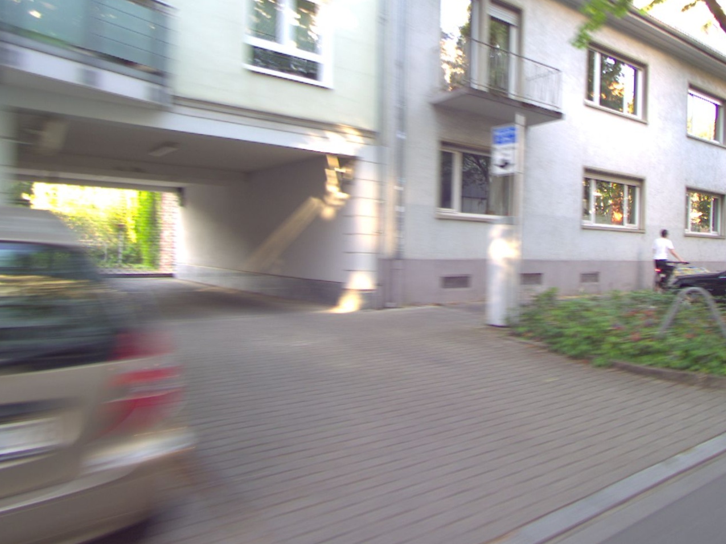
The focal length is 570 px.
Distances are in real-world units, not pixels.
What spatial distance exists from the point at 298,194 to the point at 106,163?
4.24 m

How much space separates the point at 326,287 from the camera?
11.2 m

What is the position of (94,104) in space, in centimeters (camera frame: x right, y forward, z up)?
(-352, 780, 214)

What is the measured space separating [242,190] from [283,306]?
17.4ft

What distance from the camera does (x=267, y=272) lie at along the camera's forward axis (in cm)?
1356

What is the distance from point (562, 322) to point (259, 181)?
8.77m

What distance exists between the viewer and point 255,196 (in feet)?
46.1

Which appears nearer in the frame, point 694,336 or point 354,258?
point 694,336

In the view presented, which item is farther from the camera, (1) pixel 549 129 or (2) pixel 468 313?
(1) pixel 549 129

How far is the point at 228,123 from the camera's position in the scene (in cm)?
878

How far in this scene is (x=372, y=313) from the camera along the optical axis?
9.53 metres

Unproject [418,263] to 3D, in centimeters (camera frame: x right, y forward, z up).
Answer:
(110, 1091, 17)

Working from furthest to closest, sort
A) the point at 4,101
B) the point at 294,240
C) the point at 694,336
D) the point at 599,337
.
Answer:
1. the point at 294,240
2. the point at 4,101
3. the point at 599,337
4. the point at 694,336

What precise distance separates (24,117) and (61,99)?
1824 millimetres

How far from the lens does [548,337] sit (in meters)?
7.38

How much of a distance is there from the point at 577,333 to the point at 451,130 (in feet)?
18.5

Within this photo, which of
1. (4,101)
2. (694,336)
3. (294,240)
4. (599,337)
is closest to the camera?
(694,336)

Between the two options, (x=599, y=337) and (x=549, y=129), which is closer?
(x=599, y=337)

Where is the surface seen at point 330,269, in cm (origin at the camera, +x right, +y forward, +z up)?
(-61, 1113, 5)

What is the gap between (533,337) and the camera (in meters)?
7.65

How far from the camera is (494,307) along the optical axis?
873cm

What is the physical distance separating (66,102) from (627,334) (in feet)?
25.0

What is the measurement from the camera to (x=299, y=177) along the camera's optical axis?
1211cm
